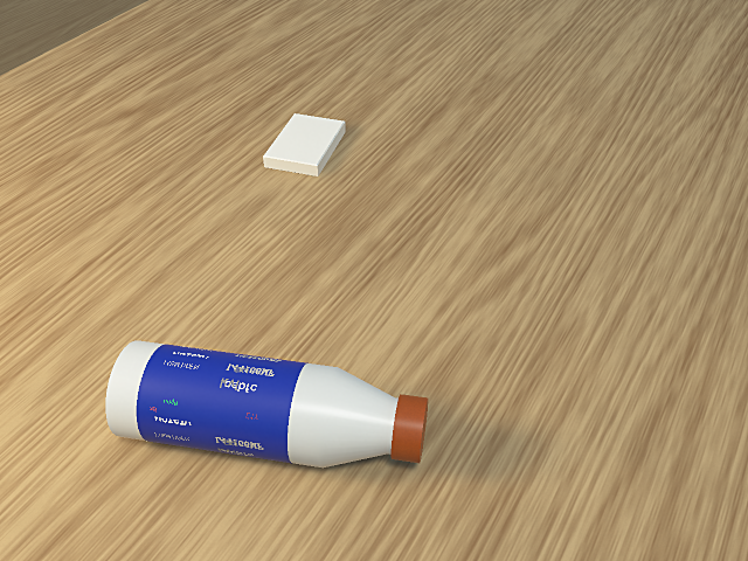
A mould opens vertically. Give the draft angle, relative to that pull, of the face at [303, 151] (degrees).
90 deg
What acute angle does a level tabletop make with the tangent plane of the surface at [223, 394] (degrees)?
27 deg
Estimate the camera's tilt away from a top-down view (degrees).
46 deg
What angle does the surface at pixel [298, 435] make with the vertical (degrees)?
30 deg
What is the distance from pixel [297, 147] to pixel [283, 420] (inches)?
10.3 inches
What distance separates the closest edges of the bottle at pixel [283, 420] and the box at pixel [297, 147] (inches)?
7.7 inches
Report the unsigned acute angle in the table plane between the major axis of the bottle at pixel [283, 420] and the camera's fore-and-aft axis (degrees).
79 deg
